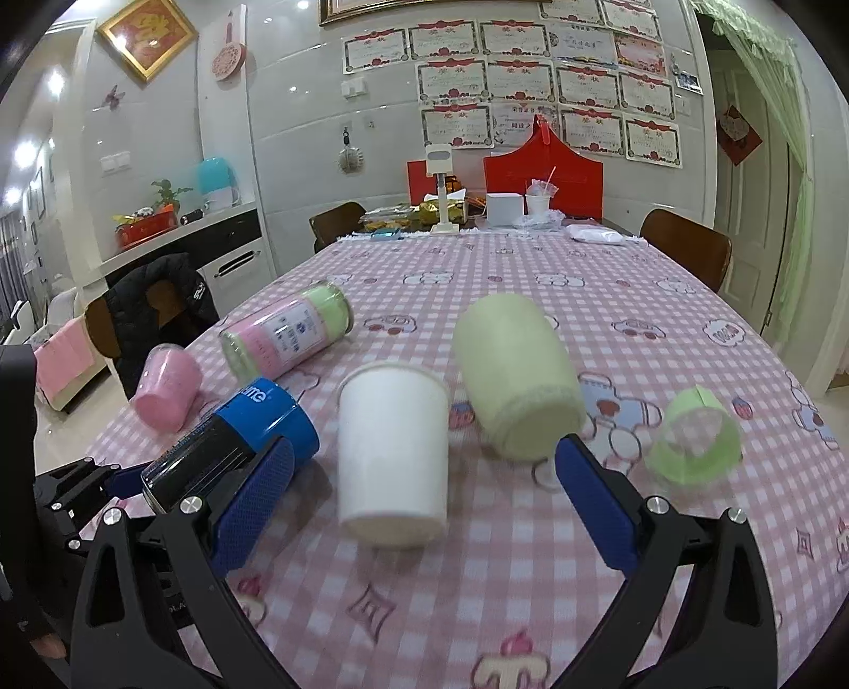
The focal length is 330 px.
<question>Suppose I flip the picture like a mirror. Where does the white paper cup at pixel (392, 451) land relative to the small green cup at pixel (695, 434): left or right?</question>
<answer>Right</answer>
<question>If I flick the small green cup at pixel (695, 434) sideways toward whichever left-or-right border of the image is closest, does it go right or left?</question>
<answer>Right</answer>
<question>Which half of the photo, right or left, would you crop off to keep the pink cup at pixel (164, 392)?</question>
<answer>Right</answer>
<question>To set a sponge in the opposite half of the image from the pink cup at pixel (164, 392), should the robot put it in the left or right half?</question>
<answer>Right</answer>
